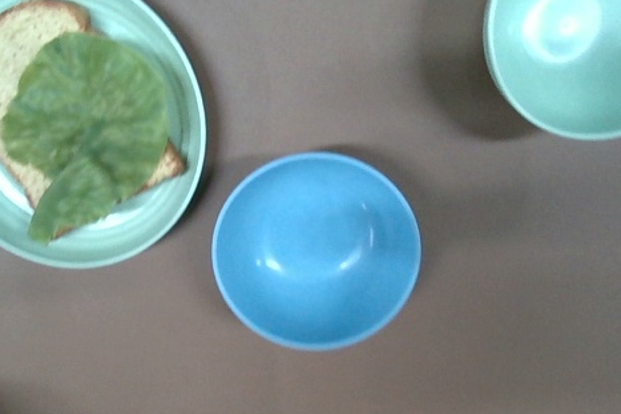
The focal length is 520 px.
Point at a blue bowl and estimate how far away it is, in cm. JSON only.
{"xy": [317, 233], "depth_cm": 37.5}
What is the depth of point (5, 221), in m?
0.376
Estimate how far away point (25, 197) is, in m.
0.378
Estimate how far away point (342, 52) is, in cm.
34.6
